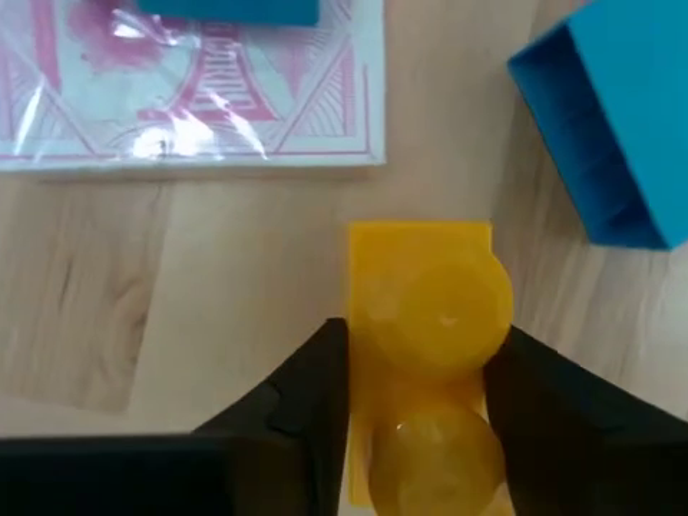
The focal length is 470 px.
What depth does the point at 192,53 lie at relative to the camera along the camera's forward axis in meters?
0.108

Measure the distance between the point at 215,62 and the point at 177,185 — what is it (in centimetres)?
3.5

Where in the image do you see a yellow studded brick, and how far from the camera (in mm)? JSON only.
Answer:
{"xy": [426, 293], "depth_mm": 80}

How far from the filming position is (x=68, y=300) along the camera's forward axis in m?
0.127

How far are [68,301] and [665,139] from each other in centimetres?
15.8

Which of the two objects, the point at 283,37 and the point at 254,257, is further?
the point at 254,257

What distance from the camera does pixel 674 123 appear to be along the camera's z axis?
10.7cm

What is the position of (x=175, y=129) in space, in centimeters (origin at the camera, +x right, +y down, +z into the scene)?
(-3.8, -2.9, 10.9)

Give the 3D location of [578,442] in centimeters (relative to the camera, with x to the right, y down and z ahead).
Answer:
(3.2, 2.5, 6.0)

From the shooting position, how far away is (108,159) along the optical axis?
0.109 m

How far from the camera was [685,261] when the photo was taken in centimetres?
14.5

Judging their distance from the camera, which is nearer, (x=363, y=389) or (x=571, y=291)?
(x=363, y=389)

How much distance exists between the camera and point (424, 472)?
0.257 ft

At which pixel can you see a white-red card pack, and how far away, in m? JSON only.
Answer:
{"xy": [181, 86], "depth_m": 0.109}

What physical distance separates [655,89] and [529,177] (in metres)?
0.040

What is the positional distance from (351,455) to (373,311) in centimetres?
3.3

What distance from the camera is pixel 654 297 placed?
0.144 m

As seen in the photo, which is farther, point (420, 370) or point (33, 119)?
point (33, 119)

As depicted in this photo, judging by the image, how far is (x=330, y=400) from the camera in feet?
0.245
